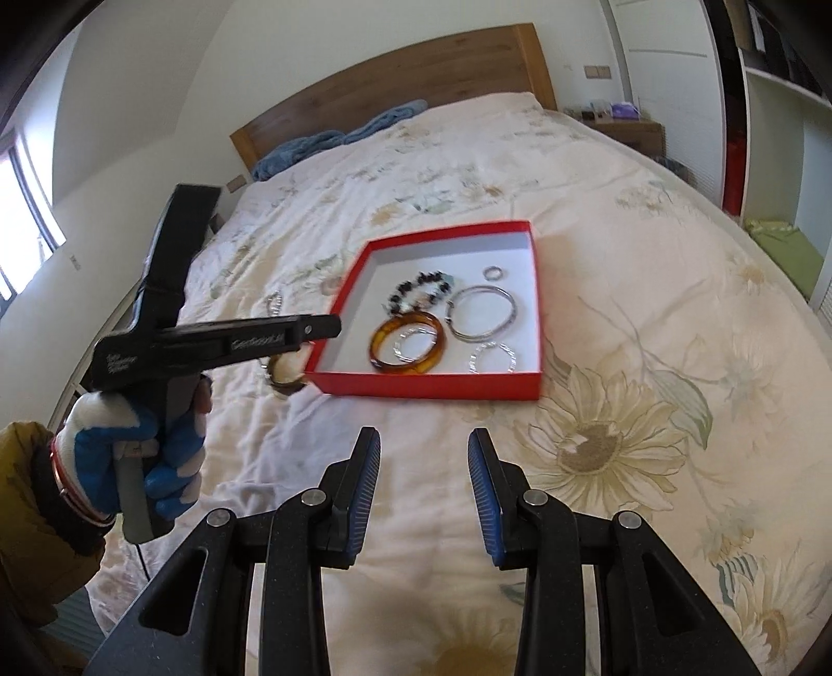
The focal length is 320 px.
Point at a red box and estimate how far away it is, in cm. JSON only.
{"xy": [385, 261], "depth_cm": 40.8}
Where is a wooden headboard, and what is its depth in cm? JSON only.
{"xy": [385, 85], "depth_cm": 124.3}
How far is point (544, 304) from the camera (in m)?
0.280
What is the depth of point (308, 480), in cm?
24.5
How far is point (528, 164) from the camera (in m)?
0.544
